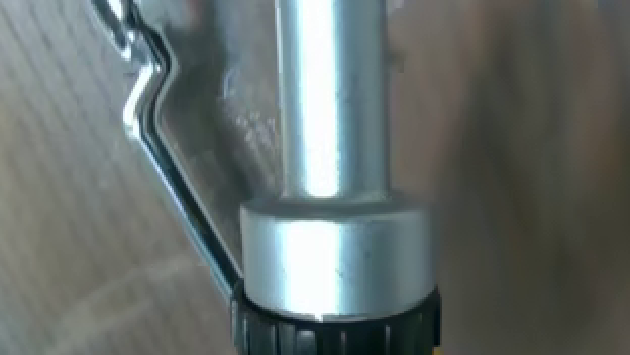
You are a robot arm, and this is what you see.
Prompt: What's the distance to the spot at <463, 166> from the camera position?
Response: 6.0in

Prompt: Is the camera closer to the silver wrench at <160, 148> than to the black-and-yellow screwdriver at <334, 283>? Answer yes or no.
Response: No

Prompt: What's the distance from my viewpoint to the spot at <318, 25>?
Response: 2.7in

